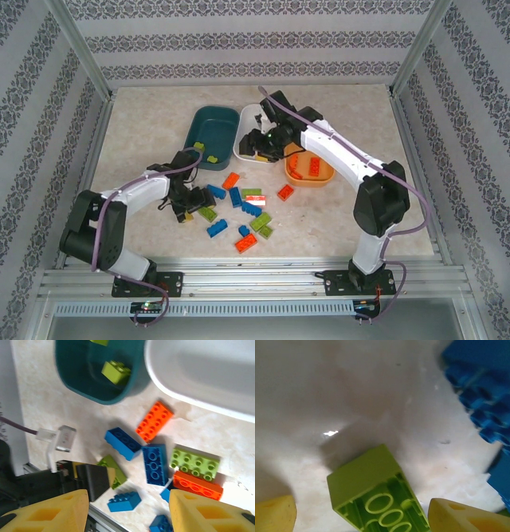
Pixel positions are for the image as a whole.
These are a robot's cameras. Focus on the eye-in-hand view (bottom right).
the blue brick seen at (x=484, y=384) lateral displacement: right by 4.0cm
